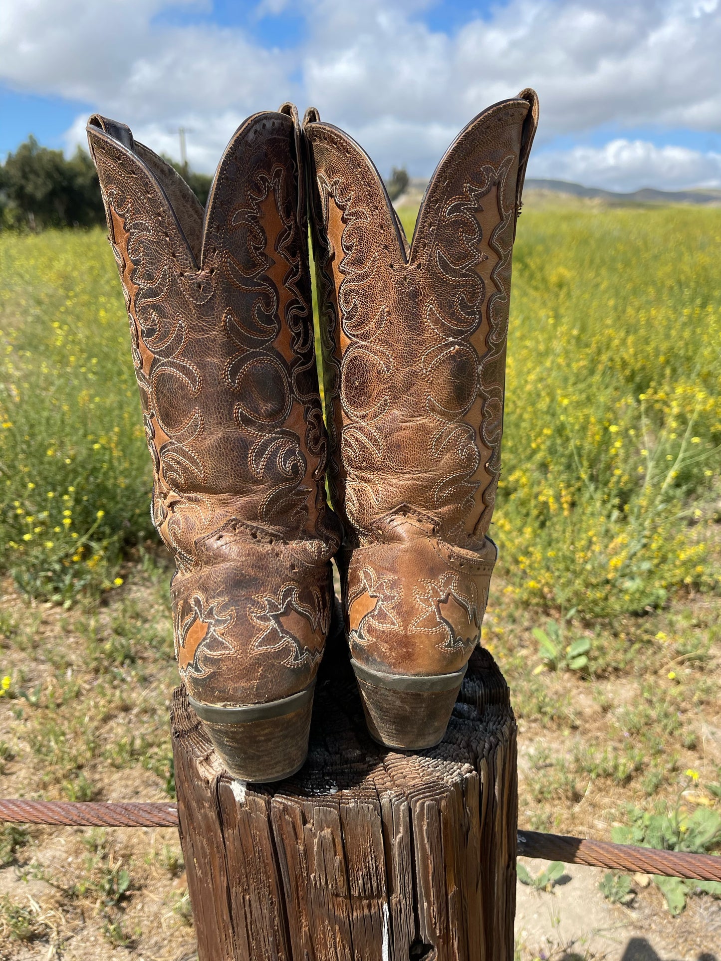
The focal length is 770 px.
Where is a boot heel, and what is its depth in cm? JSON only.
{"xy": [261, 735], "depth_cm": 38.9}
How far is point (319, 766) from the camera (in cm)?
43.9
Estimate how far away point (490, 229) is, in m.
0.404
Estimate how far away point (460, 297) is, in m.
0.402
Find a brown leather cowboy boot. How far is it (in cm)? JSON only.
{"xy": [232, 426], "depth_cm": 40.1}
